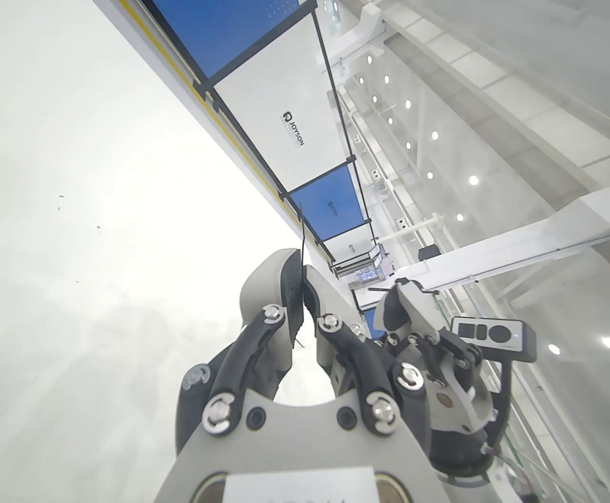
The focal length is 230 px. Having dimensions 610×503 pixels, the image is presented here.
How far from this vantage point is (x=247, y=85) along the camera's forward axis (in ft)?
5.826

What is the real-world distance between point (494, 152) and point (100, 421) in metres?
5.556

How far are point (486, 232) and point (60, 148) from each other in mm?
5863

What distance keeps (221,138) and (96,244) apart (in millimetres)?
2089

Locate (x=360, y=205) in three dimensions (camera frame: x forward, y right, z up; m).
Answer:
(3.077, 0.845, 0.867)

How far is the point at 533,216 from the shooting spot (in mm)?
3473

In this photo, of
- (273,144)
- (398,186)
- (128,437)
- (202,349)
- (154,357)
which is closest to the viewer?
(128,437)

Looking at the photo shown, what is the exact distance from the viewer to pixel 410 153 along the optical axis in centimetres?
586.2

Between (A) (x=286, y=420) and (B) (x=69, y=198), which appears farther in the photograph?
(B) (x=69, y=198)

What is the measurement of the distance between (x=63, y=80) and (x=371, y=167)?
696.6 centimetres

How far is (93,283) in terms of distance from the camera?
15.8cm

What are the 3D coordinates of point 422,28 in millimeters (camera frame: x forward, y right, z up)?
(4159, 2420, 4768)

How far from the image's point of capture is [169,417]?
172 millimetres

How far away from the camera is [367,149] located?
6.290m

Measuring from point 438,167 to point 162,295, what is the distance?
6.442 m

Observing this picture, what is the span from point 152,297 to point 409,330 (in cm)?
24.0

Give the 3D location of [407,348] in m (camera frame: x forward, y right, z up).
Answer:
(0.199, 0.098, -0.078)

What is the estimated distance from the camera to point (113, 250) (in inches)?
7.04

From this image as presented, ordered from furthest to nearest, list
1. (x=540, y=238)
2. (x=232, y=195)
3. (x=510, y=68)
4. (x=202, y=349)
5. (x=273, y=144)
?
1. (x=510, y=68)
2. (x=540, y=238)
3. (x=273, y=144)
4. (x=232, y=195)
5. (x=202, y=349)

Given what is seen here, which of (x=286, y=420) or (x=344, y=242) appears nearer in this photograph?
(x=286, y=420)

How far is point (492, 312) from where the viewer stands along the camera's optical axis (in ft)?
14.029

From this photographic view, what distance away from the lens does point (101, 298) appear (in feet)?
0.523

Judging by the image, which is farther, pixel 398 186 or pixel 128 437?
pixel 398 186
